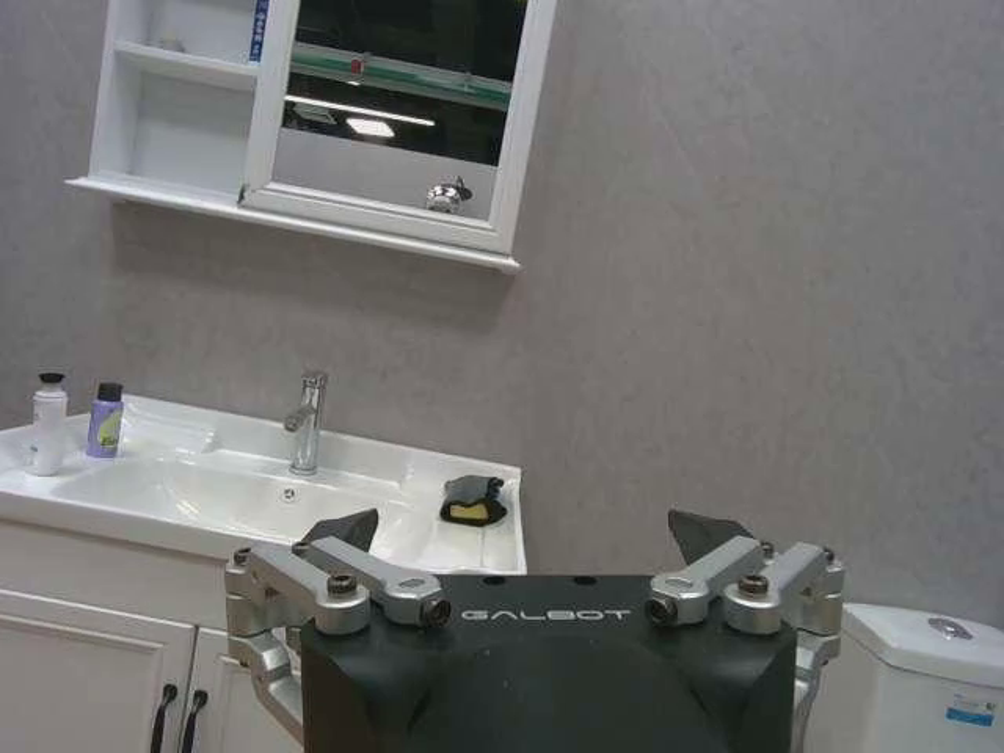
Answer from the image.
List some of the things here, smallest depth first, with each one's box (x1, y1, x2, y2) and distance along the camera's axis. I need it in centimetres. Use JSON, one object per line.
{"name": "white vanity cabinet", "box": [0, 590, 196, 753], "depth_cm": 75.5}
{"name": "white vanity cabinet", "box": [188, 629, 301, 753], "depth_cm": 75.8}
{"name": "white bottle", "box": [27, 372, 67, 475], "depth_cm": 86.8}
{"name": "purple bottle", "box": [86, 383, 124, 458], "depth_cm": 98.7}
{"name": "white sink", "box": [0, 395, 526, 573], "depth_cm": 104.6}
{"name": "white toilet", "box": [805, 604, 1004, 753], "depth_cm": 105.0}
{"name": "white vanity cabinet", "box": [69, 0, 558, 273], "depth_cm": 106.1}
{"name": "chrome faucet", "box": [284, 370, 328, 475], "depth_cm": 110.3}

